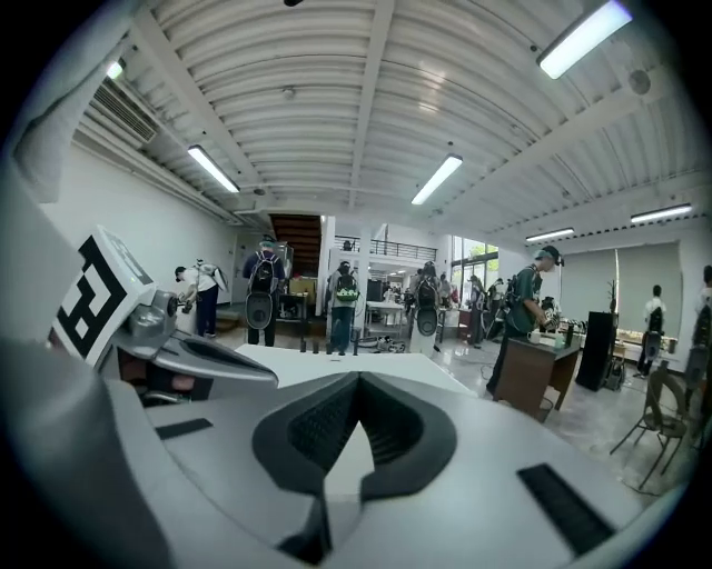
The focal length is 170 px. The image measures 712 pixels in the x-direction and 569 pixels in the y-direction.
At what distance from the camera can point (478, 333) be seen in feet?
10.666

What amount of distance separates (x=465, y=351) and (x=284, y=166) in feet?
14.924

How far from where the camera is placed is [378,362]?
1.201 m

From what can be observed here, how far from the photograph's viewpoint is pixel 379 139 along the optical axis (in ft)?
5.316

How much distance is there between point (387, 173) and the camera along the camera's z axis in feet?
7.481

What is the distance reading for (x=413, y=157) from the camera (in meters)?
1.854

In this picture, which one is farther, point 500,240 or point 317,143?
point 500,240

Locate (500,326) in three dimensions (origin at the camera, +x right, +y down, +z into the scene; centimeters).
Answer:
(156.6, 42.5, 154.9)

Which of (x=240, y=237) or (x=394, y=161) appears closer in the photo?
(x=394, y=161)

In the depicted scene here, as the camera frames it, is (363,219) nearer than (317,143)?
No

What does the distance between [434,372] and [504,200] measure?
3.225 metres

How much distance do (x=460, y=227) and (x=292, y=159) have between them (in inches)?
150.49

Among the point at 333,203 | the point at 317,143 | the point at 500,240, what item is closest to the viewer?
the point at 317,143

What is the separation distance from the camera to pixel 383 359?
49.19 inches

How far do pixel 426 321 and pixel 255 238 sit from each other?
4.742 m

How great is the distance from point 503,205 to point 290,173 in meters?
3.812

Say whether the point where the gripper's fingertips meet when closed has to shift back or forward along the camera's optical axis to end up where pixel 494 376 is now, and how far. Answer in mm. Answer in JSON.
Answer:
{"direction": "forward", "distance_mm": 1400}

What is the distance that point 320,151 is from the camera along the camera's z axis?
1.858m

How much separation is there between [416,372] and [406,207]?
10.725 feet

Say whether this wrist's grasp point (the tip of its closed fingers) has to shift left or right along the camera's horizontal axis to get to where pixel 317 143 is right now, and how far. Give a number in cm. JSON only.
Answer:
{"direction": "left", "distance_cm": 54.3}

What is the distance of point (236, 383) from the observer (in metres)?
0.095

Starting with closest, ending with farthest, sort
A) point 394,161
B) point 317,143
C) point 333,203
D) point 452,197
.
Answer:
point 317,143 < point 394,161 < point 452,197 < point 333,203

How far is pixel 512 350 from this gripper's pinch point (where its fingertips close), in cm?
174.2

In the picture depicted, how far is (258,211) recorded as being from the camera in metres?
3.118

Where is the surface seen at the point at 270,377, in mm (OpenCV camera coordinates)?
(-78, 78, 126)

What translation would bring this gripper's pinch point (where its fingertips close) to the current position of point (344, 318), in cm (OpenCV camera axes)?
(-25.4, 42.2, 251.6)

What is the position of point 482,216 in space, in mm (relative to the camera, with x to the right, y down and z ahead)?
(2609, -1559, 2987)
